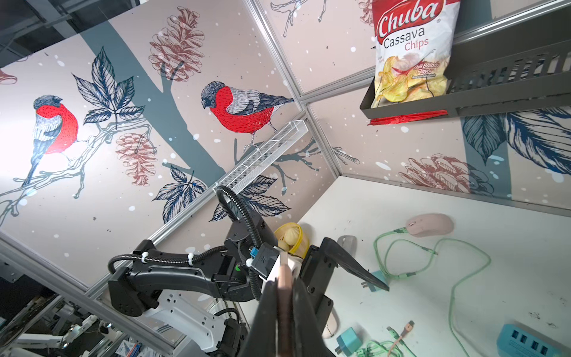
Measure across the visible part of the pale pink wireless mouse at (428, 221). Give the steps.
Real size ≈ 5.7 cm
Edge pixels: (428, 214), (430, 235)
Size in the image = √((430 − 428)² + (235 − 214)²) = 21 px
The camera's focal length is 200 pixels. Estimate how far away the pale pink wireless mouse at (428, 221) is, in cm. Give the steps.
Depth = focal length × real size ÷ size in the image = 200 × 5.7 ÷ 21 = 54.3 cm
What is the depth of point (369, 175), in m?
0.93
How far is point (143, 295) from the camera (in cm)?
40.0
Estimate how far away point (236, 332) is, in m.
0.55
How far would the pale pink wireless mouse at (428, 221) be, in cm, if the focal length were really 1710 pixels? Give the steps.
Depth = focal length × real size ÷ size in the image = 1710 × 5.7 ÷ 21 = 464.1 cm
